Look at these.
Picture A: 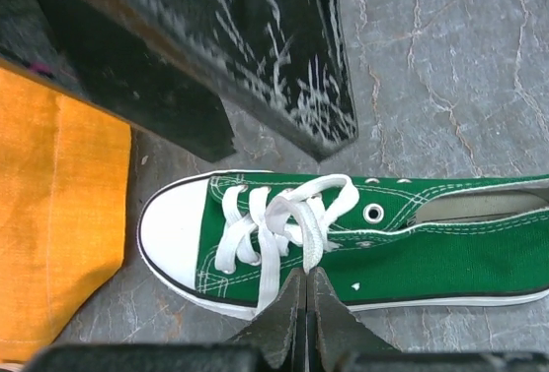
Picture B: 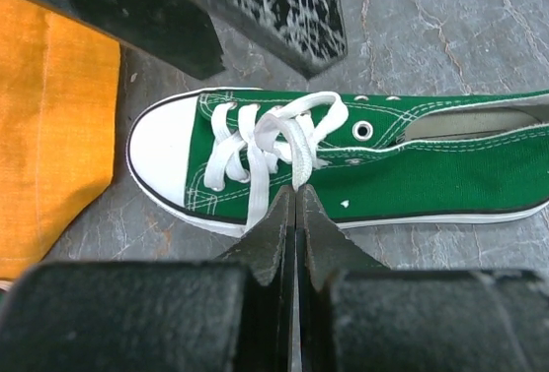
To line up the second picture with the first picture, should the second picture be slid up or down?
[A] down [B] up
A
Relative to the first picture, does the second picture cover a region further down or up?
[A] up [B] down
B
